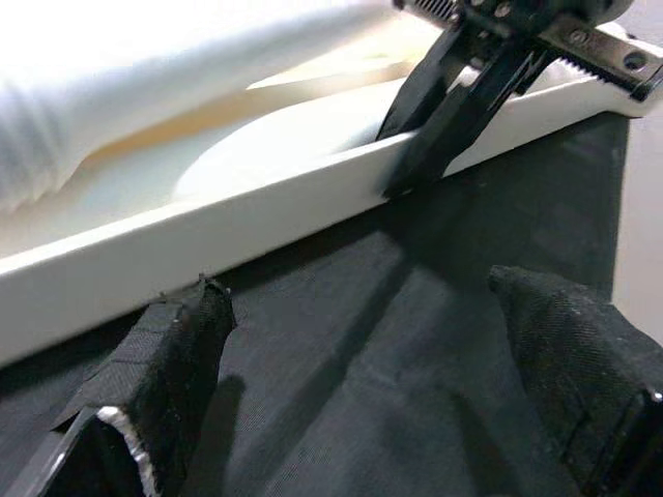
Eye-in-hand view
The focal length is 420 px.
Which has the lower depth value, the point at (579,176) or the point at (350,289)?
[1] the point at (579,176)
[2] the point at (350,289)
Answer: [2] the point at (350,289)
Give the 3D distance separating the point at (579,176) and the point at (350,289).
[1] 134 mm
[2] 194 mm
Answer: [2] 194 mm
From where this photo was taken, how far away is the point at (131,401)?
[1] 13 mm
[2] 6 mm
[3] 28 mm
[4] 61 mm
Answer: [4] 61 mm
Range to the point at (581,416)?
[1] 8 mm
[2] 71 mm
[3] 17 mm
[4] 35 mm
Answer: [2] 71 mm
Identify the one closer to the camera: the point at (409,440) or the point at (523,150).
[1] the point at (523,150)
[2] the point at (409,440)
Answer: [2] the point at (409,440)
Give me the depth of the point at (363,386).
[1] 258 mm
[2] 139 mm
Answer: [2] 139 mm
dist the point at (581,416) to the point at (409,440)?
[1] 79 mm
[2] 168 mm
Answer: [1] 79 mm
